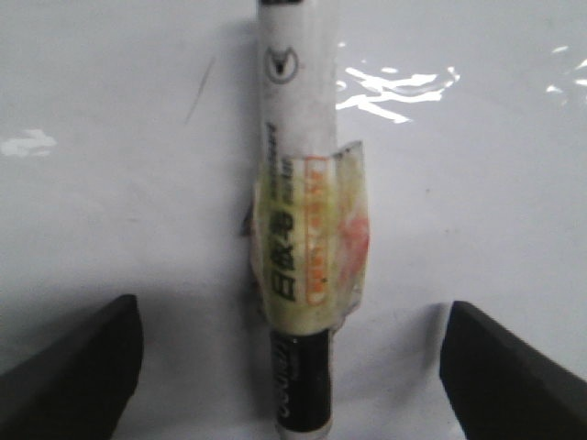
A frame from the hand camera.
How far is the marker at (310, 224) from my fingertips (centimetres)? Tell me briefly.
The gap between the jaw tips and the marker at (310, 224) is about 3.9cm.
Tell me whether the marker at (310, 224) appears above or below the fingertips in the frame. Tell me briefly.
In the frame, the marker at (310, 224) is above the fingertips.
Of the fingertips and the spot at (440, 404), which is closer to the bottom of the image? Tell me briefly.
The spot at (440, 404) is nearer the bottom of the image than the fingertips.
